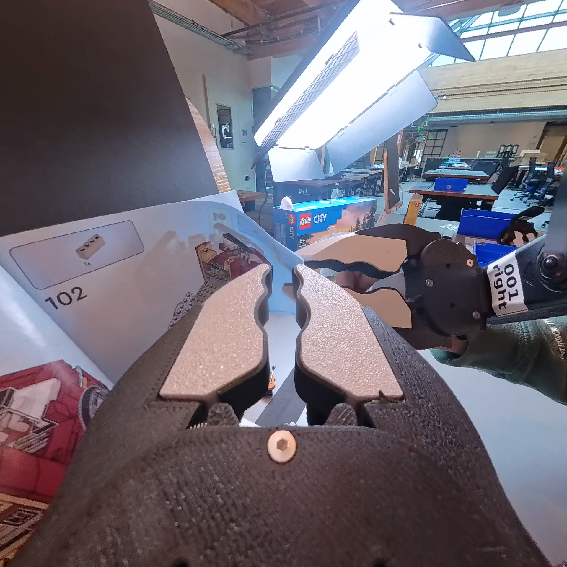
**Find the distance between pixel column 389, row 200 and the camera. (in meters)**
0.958 meters

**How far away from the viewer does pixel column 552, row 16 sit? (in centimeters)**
408.5 centimeters

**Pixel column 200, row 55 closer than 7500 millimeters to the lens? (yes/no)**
yes

